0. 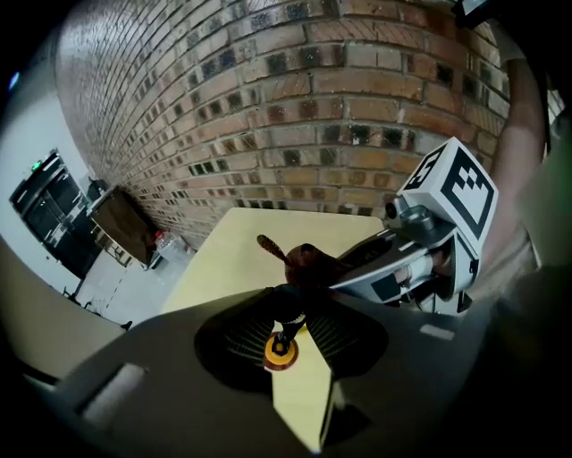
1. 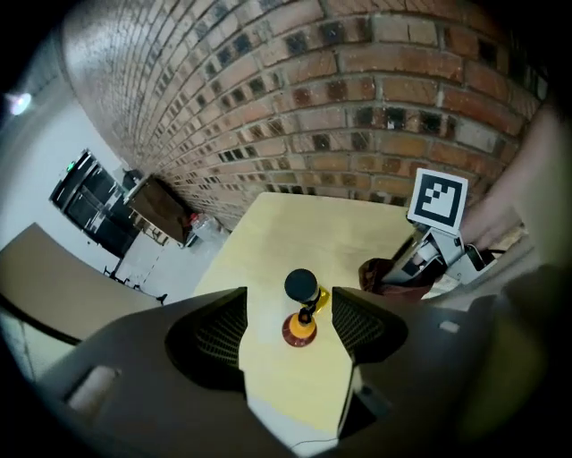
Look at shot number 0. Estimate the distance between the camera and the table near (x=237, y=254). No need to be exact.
40 cm
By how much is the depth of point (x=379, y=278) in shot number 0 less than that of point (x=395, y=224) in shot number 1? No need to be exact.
25 cm
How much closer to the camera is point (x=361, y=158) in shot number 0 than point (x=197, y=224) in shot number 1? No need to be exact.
96 cm
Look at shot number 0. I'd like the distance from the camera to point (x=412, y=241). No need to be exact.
9 cm
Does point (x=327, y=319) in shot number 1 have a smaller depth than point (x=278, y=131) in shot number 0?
yes
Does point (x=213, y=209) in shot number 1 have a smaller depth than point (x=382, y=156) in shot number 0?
no
